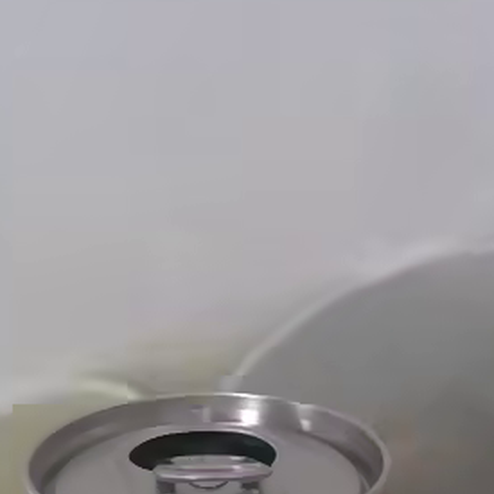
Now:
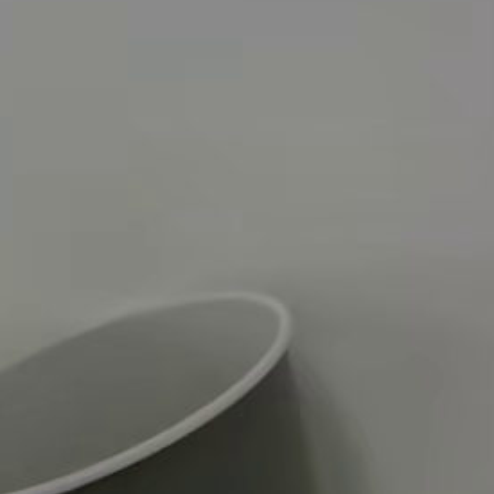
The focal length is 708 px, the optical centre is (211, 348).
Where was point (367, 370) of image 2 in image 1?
out of view
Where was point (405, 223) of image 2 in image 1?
out of view
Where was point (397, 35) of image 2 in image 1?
out of view
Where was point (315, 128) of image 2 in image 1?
out of view
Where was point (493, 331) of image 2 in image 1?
out of view
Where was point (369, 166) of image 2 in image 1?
out of view
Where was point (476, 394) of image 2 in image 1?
out of view
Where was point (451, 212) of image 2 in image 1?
out of view
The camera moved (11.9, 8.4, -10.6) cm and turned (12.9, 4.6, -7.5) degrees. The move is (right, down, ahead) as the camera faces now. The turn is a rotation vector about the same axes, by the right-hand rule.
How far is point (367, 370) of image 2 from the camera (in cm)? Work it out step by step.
Match in image 1: out of view, so can't triangulate
Estimated depth ≈ 43.2 cm
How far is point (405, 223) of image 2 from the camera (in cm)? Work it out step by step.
Match in image 1: out of view, so can't triangulate
Estimated depth ≈ 39.3 cm
